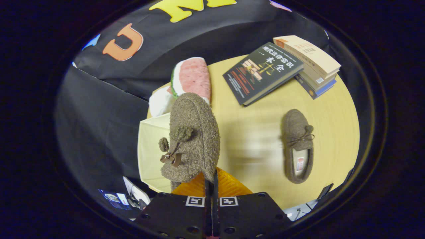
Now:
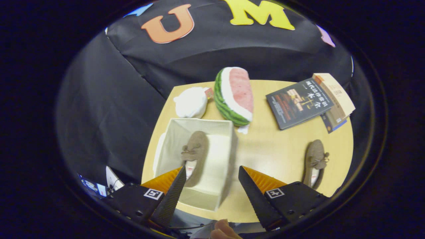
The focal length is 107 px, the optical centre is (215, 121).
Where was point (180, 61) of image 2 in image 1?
[148, 68]
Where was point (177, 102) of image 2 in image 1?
[150, 104]
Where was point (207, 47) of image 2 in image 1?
[162, 49]
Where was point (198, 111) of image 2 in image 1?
[165, 108]
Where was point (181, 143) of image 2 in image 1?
[157, 138]
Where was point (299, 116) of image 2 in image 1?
[259, 86]
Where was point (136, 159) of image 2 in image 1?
hidden
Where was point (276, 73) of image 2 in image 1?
[238, 49]
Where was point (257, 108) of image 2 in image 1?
[219, 89]
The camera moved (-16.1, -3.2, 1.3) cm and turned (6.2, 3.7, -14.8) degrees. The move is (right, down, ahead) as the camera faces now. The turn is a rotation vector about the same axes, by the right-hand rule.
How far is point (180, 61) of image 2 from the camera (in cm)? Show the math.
Same point in image 1: (148, 68)
Lens distortion: too large to triangulate
Depth ≈ 53.4 cm
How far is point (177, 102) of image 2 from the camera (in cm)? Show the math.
Same point in image 1: (150, 104)
Lens distortion: too large to triangulate
Depth ≈ 44.2 cm
